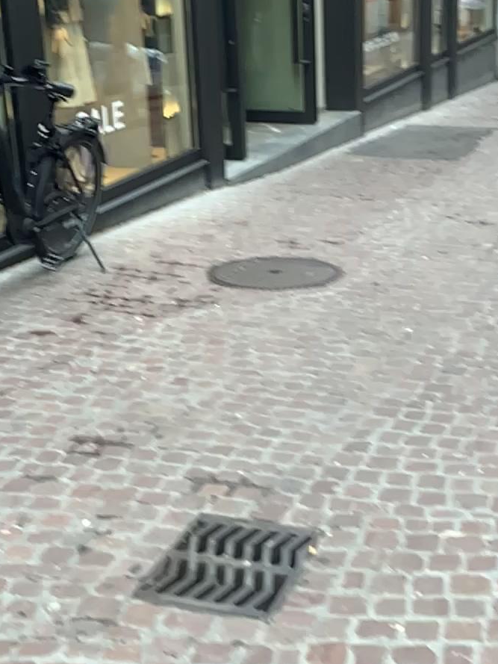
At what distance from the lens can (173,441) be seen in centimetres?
406

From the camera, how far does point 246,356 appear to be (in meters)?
4.82

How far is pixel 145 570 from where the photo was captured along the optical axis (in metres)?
3.23

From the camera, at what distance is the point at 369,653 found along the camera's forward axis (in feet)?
9.15

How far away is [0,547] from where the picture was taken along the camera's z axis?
132 inches

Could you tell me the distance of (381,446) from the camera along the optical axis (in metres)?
3.96

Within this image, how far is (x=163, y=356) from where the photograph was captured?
4.84 meters

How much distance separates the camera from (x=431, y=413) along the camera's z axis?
421 centimetres

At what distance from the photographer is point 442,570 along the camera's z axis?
3.15 m
